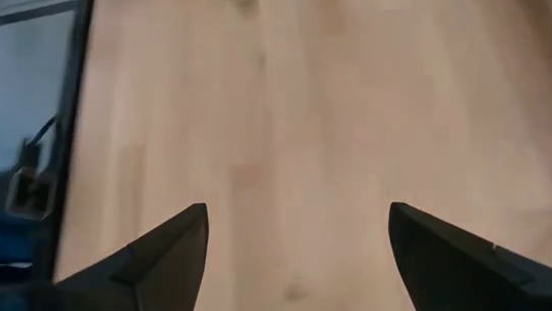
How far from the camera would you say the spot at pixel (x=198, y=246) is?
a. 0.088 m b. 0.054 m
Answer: a.
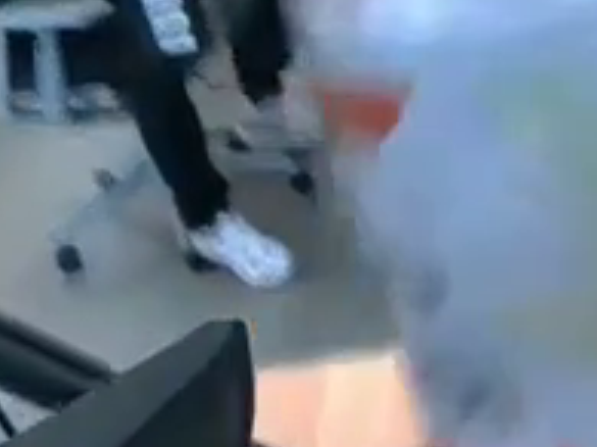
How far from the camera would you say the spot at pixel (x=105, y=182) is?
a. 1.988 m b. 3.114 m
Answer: b.
